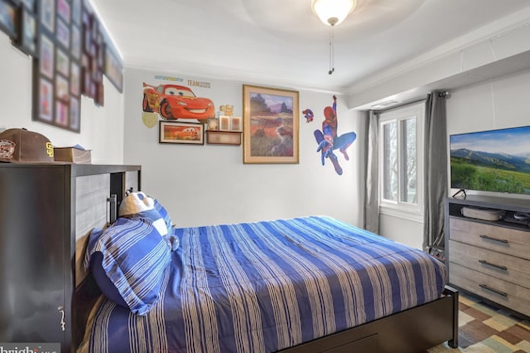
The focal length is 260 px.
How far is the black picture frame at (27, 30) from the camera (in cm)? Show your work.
Edge pixels: (21, 3), (32, 56)
Real size: about 25.1 cm
Size in the image = sqrt((32 - 21)^2 + (56 - 3)^2) = 54 px
Depth = focal length * real size / size in the image = 260 * 25.1 / 54 = 120.9 cm
